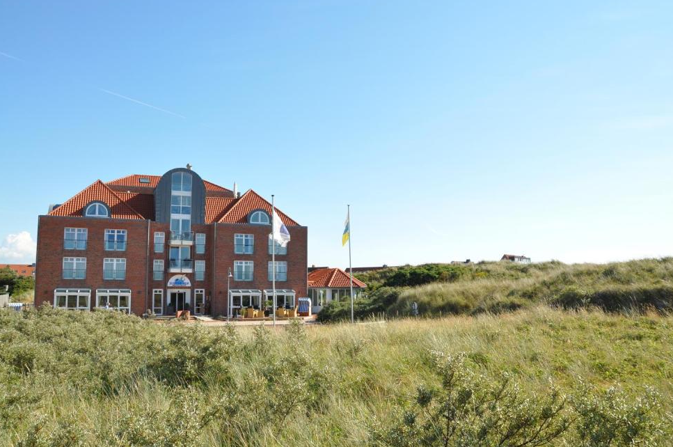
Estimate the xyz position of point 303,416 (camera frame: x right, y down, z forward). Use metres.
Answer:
(-0.42, 2.50, 6.47)

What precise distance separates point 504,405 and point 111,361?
832cm

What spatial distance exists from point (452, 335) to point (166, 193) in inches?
1352

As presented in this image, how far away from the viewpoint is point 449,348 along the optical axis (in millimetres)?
9422

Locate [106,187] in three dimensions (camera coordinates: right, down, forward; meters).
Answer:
(-18.95, -2.94, 40.78)

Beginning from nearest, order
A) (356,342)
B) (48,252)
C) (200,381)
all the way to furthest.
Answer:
(200,381), (356,342), (48,252)

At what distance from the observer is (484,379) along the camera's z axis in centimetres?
569

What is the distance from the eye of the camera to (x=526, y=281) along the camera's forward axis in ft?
86.2

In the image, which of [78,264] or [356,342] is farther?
[78,264]

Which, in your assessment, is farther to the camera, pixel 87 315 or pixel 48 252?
pixel 48 252

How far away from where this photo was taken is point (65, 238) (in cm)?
3745

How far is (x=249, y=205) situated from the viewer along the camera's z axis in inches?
1731

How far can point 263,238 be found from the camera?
42633mm

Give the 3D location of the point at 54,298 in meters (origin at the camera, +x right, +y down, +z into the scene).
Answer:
(-20.73, 5.51, 36.48)

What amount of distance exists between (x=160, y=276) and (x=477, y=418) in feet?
126

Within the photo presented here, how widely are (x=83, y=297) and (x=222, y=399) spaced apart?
35.8 meters

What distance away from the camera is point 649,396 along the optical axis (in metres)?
4.52

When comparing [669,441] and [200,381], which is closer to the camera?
[669,441]

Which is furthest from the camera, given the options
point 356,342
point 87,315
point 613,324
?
point 87,315

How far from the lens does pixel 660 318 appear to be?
1376cm

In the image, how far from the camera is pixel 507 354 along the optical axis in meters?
9.66

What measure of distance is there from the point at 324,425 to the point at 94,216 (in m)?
37.2

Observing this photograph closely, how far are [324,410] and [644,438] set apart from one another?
3910 millimetres
